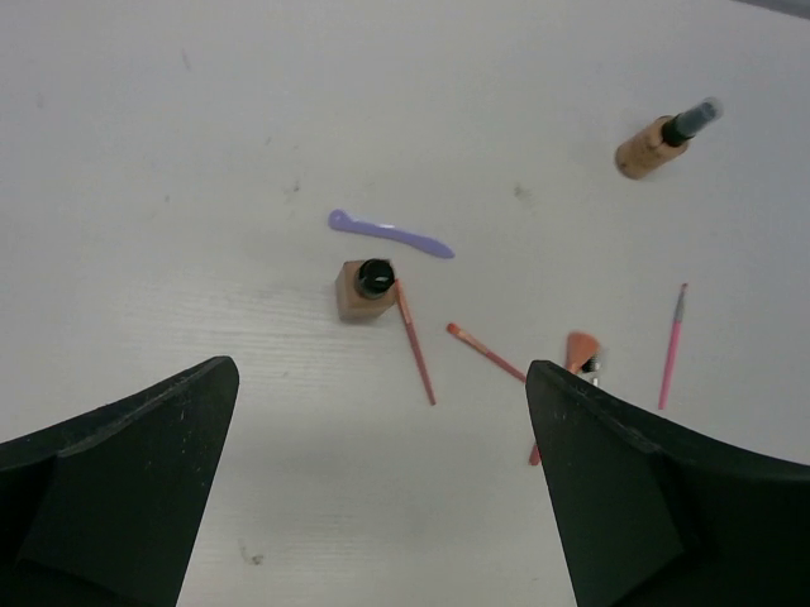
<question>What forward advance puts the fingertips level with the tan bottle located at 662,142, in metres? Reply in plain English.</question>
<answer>Only counting the approach direction, the tan bottle located at 662,142 is forward of the fingertip plane by 0.290 metres.</answer>
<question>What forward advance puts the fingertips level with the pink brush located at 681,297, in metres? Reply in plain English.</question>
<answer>Only counting the approach direction, the pink brush located at 681,297 is forward of the fingertip plane by 0.215 metres.</answer>
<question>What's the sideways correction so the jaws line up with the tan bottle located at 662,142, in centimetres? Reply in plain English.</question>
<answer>In the left-right direction, the tan bottle located at 662,142 is displaced from the claw by 22.5 centimetres to the right.</answer>
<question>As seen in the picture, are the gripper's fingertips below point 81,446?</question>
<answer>No.</answer>
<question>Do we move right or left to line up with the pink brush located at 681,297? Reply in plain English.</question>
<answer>Relative to the gripper, the pink brush located at 681,297 is on the right.</answer>
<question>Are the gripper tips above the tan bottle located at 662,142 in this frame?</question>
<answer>No.</answer>
